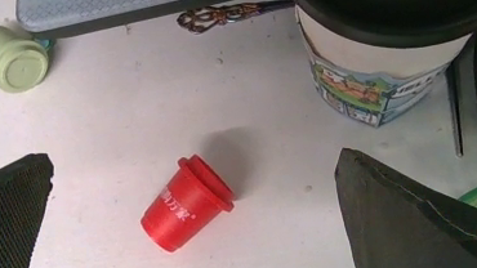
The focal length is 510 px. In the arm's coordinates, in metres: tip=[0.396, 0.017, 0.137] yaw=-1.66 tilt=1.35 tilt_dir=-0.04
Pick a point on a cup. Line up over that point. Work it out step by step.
Cup: at (194, 199)
Spot straight below the gripper: (238, 250)
Error right in the image ≈ -0.016 m
Error up in the image ≈ 0.020 m
Image right, in the arm's axes = (cos(yaw), sin(yaw)) = (cos(-1.66), sin(-1.66)) = (-0.089, -0.996)
Image up, in the arm's axes = (-sin(yaw), cos(yaw)) = (0.996, -0.089)
Move = error right · image right + error up · image up = -0.016 · (-0.089, -0.996) + 0.020 · (0.996, -0.089) = (0.021, 0.014) m
New position = tip + move = (0.396, 0.017) + (0.021, 0.014) = (0.417, 0.031) m
Distance to move = √(0.021² + 0.014²) = 0.025 m
Lined up to begin with (within 0.02 m)? 0.025 ≥ 0.02, so no
